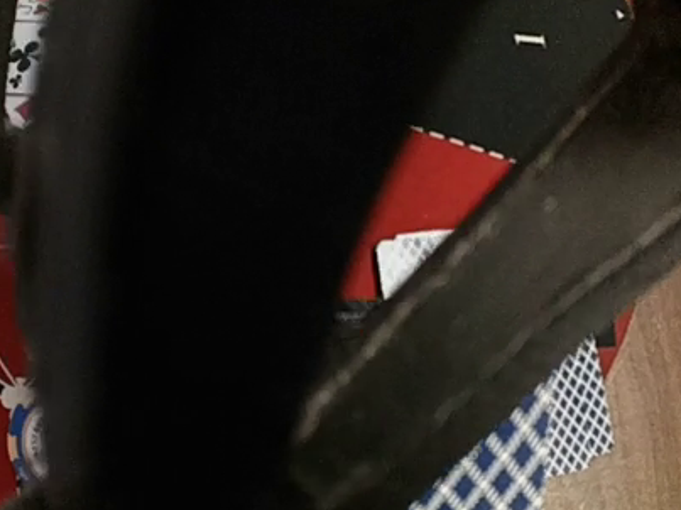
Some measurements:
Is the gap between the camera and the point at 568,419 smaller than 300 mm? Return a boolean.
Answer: True
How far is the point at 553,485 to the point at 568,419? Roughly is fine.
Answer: It comes to 23 mm.
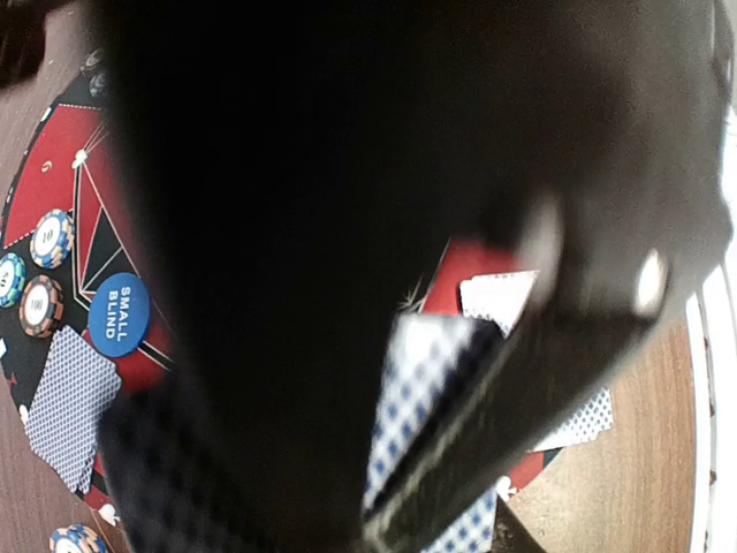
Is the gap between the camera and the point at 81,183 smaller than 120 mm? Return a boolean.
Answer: False
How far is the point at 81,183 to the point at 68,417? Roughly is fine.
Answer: It comes to 162 mm.
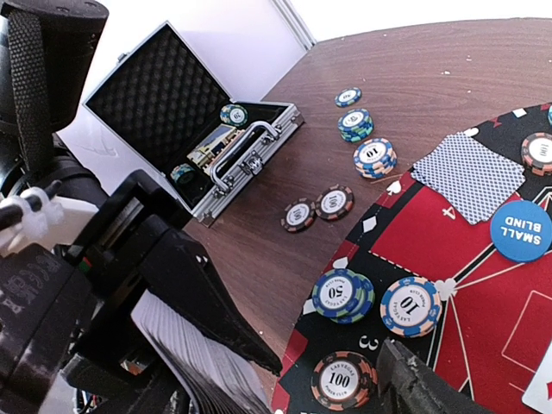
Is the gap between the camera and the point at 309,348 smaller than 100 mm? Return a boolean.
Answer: False
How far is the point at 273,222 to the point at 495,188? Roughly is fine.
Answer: It comes to 220 mm.
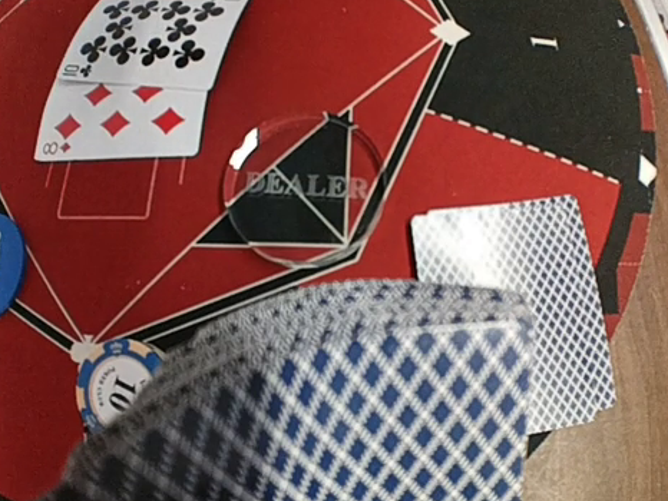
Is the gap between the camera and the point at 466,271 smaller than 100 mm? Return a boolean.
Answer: False
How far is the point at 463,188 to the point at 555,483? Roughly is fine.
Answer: It comes to 119 mm.
